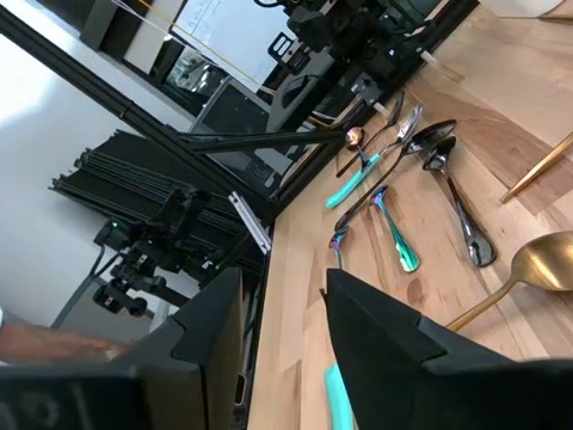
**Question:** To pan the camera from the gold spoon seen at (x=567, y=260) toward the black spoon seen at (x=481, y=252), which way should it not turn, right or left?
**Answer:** right

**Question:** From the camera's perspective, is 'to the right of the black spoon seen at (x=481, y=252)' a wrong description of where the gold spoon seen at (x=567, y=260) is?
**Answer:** no

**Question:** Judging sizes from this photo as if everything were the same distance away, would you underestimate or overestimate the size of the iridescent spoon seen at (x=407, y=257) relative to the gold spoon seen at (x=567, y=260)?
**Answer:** underestimate

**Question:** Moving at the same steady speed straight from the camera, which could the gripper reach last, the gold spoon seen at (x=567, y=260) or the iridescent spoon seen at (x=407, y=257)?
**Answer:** the iridescent spoon

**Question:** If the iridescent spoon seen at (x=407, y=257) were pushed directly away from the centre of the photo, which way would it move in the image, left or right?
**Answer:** right

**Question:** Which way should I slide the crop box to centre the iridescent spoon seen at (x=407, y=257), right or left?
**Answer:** right

